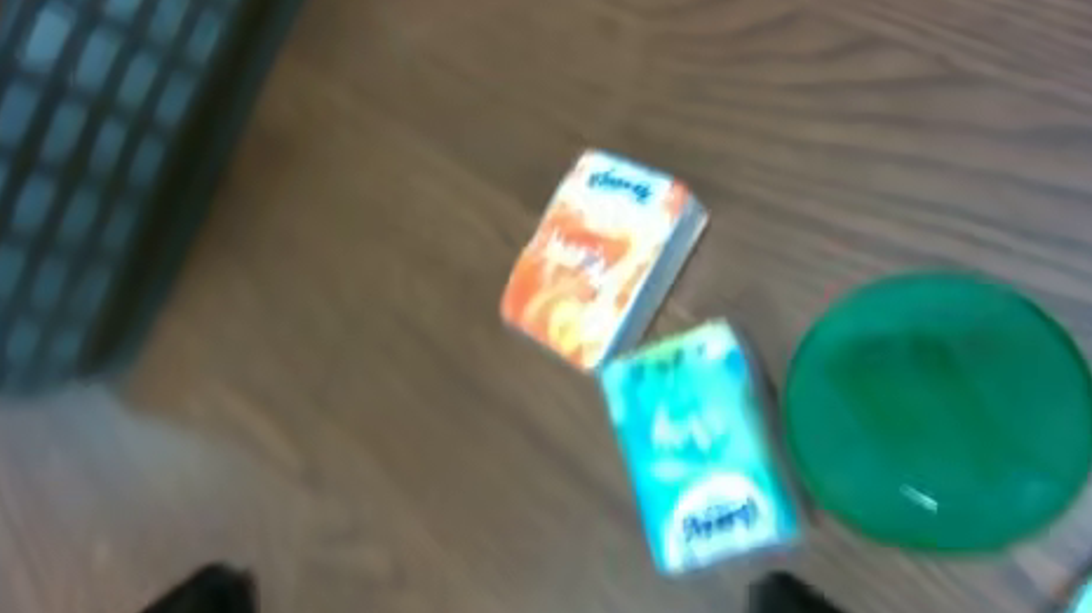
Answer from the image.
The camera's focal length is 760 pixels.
the turquoise packet at [689, 400] observed depth (inches): 10.1
gripper opening for the turquoise packet at [689, 400] (inches): 1.8
the turquoise packet at [689, 400] major axis length (inches): 2.9
